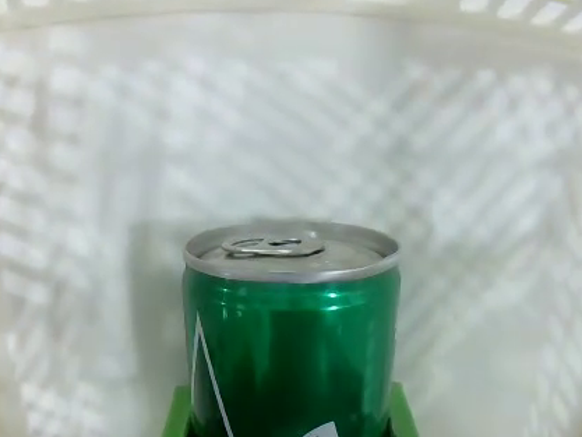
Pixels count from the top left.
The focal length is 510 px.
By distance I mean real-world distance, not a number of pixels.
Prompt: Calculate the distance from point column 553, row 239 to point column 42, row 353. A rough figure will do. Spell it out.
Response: one hundred seventy-two millimetres

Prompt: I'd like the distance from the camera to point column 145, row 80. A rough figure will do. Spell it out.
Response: one hundred twenty-nine millimetres

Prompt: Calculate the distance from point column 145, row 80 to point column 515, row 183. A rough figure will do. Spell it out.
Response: one hundred fifteen millimetres

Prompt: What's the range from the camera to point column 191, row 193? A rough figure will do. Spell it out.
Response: one hundred thirty-eight millimetres

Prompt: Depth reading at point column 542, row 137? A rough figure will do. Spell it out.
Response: one hundred fifty millimetres

